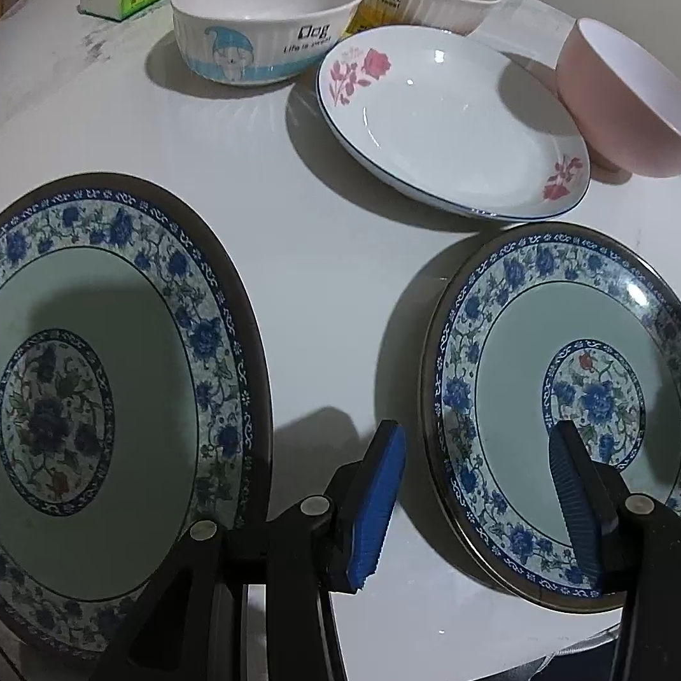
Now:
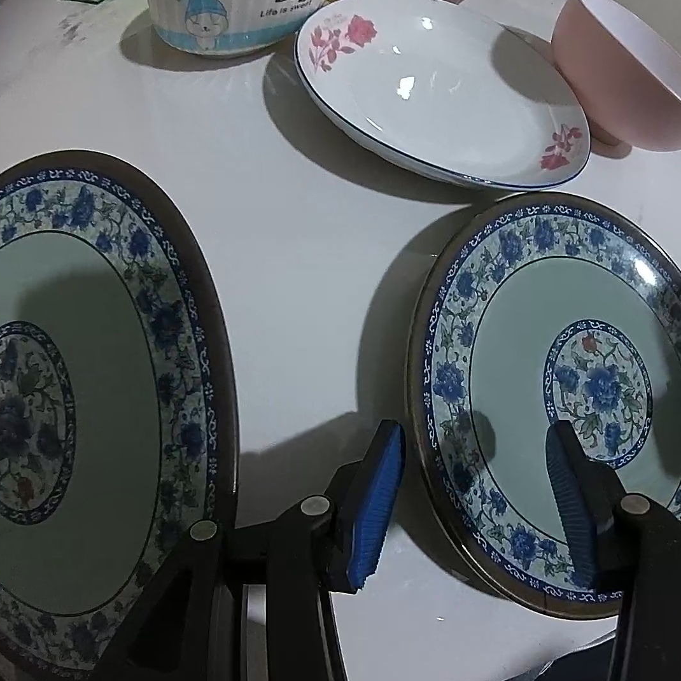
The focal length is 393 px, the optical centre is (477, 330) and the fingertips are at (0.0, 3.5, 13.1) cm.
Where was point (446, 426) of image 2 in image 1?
[454, 433]
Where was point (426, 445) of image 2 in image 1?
[436, 450]
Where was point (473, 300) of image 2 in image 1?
[479, 322]
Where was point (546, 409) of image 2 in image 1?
[544, 420]
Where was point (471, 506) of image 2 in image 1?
[475, 505]
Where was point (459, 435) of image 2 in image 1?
[465, 442]
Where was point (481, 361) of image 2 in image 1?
[486, 377]
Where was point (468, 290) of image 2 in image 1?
[474, 313]
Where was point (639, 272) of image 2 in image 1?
[634, 295]
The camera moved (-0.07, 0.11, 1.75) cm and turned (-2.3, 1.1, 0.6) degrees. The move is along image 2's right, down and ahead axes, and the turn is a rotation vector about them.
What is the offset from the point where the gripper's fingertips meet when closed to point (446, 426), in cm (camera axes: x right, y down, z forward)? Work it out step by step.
In image 1: (454, 433)
Lens distortion: small
Corrected for the turn = (454, 433) rotated by (2.3, -1.1, -0.6) degrees = (448, 417)
Disparity in y = 417 - 426 = -9 px, too small to triangulate
Depth by eye ≈ 12.5 cm
Right of the camera = (x - centre x) * depth / focal length = (446 - 477) * 12.5 / 393 = -1.0 cm
Down from the camera = (y - centre y) * depth / focal length = (426 - 330) * 12.5 / 393 = 3.1 cm
From the fingertips = (right, down, depth) - fingertips = (-1.0, 3.1, 12.5) - (0.0, 3.5, 13.1) = (-1.0, -0.4, -0.6) cm
Would closing now pinch that exact spot? yes
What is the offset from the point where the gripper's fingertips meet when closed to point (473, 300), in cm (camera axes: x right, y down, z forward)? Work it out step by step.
In image 1: (479, 322)
Lens distortion: small
Corrected for the turn = (479, 322) rotated by (2.3, -1.1, -0.6) degrees = (471, 306)
Disparity in y = 306 - 300 = 6 px, too small to triangulate
Depth by eye ≈ 14.9 cm
Right of the camera = (x - centre x) * depth / focal length = (473 - 477) * 14.9 / 393 = -0.2 cm
Down from the camera = (y - centre y) * depth / focal length = (300 - 330) * 14.9 / 393 = -1.1 cm
From the fingertips = (right, down, depth) - fingertips = (-0.2, -1.1, 14.9) - (0.0, 3.5, 13.1) = (-0.2, -4.6, 1.8) cm
Would closing now pinch that exact spot? no
